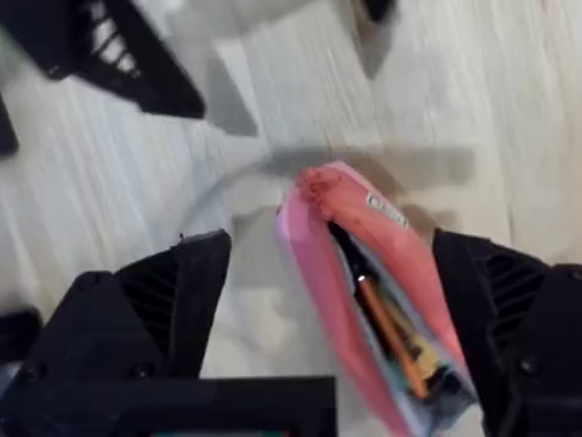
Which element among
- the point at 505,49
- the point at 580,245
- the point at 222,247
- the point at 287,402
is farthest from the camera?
the point at 580,245

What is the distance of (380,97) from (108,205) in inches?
9.45

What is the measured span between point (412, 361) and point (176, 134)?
264 millimetres

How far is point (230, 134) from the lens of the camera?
1.196 feet

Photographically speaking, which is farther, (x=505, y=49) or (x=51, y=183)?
(x=51, y=183)

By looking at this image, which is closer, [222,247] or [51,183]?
[222,247]

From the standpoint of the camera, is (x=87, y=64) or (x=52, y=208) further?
(x=52, y=208)

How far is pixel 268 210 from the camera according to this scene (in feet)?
1.22

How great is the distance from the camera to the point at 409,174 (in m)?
0.36

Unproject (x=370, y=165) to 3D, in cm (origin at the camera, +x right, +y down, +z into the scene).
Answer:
(6.5, -4.3, 36.0)

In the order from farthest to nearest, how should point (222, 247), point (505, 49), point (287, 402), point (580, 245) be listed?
1. point (580, 245)
2. point (505, 49)
3. point (222, 247)
4. point (287, 402)

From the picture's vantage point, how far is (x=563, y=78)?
0.34 metres

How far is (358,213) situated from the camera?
28.9 centimetres

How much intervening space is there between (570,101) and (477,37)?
93 millimetres

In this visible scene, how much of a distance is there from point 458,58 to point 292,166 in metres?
0.16

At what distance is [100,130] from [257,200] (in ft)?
0.45

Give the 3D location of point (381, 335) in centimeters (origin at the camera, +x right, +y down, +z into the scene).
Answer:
(7.2, 9.3, 34.7)

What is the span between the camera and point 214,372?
401 millimetres

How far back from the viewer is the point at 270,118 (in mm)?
360

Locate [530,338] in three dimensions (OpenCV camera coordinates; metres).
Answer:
(0.074, 0.037, 0.133)

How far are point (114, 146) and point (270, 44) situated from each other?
0.15m

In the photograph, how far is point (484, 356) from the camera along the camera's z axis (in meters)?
0.14

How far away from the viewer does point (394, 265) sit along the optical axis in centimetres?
29.6
